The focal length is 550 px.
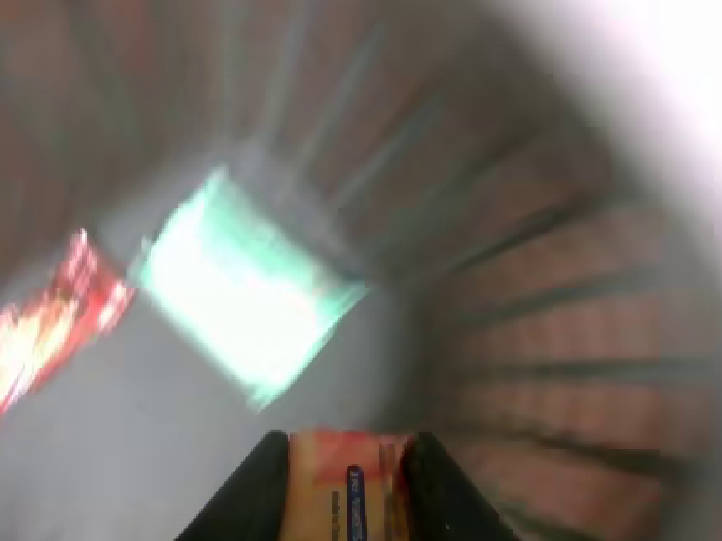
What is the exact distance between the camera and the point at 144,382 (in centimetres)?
36.2

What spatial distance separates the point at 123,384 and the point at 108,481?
6.2 cm

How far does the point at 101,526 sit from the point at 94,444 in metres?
0.05

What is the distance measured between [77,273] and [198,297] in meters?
0.08

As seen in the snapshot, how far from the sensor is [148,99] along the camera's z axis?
0.30m

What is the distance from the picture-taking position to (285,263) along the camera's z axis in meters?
0.41

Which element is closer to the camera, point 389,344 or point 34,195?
point 34,195

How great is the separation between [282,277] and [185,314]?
2.92 inches

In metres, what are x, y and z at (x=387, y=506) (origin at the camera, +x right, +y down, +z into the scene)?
(0.004, 0.032, 0.075)

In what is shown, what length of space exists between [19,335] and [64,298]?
0.04m

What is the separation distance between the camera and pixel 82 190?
0.33 meters

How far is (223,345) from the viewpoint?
0.38m

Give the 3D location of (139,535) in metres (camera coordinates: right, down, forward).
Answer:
(-0.142, 0.170, 0.342)

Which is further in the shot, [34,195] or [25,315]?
[25,315]

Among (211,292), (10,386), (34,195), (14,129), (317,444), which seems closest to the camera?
(317,444)

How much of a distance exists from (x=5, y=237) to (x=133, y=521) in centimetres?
19.4

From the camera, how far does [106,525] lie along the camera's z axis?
0.34m

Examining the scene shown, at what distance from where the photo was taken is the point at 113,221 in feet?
1.23

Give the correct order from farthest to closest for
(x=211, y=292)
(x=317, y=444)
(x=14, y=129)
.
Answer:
(x=211, y=292), (x=14, y=129), (x=317, y=444)

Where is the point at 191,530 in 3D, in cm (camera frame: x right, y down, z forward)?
(-1.9, 2.9, 6.1)

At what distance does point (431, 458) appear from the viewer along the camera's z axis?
0.267 ft

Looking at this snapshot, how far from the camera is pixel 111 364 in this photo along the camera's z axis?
35.9cm

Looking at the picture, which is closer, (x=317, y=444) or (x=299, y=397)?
(x=317, y=444)
